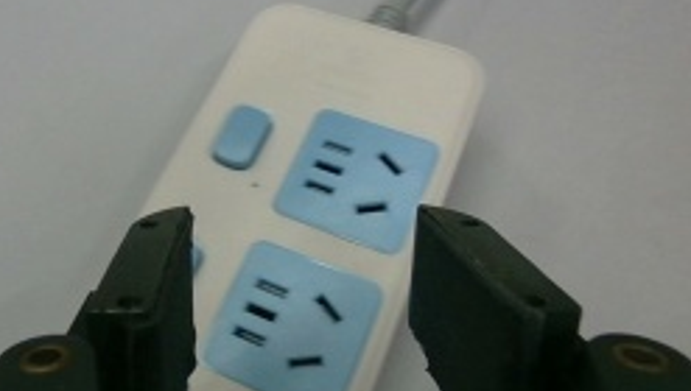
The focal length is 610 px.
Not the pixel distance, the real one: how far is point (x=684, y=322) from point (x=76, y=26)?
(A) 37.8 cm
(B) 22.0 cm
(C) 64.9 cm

(B) 22.0 cm

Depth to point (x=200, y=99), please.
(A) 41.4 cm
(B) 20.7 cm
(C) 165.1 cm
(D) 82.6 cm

(B) 20.7 cm

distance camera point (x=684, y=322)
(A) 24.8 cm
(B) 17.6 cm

(B) 17.6 cm

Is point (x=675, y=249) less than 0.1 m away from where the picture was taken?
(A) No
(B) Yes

(A) No

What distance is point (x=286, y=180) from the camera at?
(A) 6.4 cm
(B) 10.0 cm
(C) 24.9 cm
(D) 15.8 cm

(D) 15.8 cm

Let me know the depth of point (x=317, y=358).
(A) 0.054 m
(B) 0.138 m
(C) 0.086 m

(B) 0.138 m

